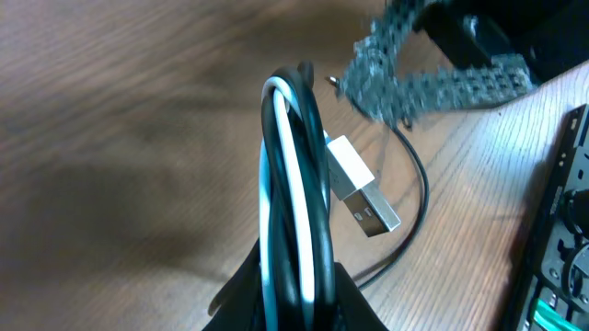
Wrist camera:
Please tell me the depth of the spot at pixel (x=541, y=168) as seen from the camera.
38.2 cm from the camera.

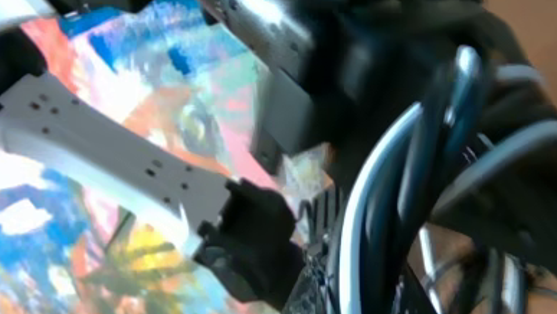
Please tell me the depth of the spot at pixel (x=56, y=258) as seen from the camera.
133.6 cm from the camera.

